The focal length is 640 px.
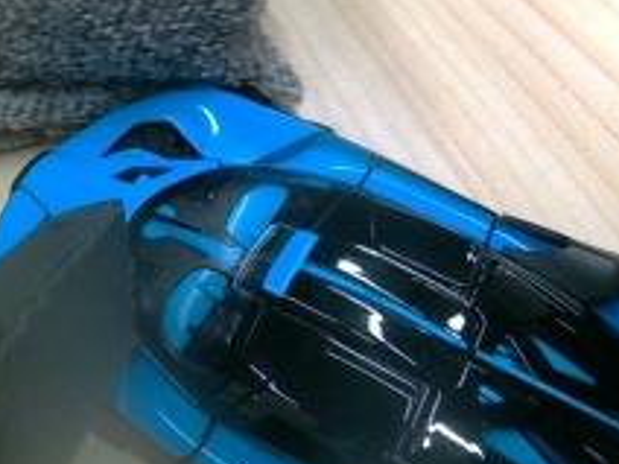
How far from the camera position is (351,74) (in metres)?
0.16

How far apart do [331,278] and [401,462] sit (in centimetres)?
2.4

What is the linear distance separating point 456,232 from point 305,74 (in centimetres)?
8.0

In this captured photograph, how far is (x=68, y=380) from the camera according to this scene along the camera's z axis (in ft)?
0.24

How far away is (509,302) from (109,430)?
5.8cm

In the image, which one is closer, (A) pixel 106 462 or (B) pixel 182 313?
(B) pixel 182 313

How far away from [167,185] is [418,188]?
0.132ft

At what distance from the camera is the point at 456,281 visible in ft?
0.28

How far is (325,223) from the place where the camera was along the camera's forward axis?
0.304 ft

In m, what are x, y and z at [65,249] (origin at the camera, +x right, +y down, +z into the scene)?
(-0.028, 0.002, 0.075)

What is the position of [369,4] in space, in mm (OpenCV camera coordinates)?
(16, -62, 168)

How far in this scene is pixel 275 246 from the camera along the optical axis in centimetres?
9.0

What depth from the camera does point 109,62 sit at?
12.5cm

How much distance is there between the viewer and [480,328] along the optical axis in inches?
3.13

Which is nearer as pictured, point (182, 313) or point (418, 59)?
point (182, 313)

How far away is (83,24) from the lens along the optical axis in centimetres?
12.5

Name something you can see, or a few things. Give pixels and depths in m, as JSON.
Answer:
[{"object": "toy car", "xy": [325, 331], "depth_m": 0.081}, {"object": "cloth", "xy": [4, 10], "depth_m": 0.122}]

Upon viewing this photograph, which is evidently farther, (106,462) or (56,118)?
(56,118)
